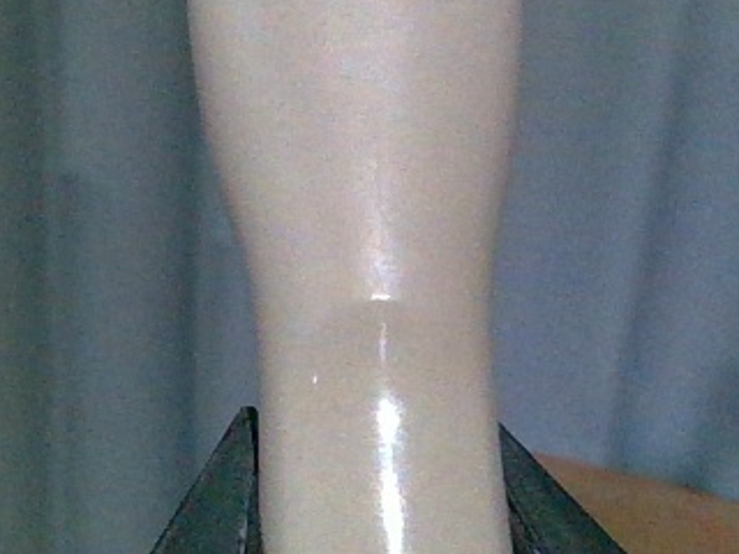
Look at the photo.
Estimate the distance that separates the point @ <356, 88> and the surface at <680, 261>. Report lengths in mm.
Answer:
approximately 592 millimeters
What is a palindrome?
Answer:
It is a word or phrase that reads the same forwards and backwards.
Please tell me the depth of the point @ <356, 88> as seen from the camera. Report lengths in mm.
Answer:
approximately 89 millimeters
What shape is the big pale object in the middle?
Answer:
It is a smooth, rounded column that is wider at the top and narrows lower down.
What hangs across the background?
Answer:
Bluish-grey curtain-like fabric
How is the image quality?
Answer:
Grainy and slightly soft
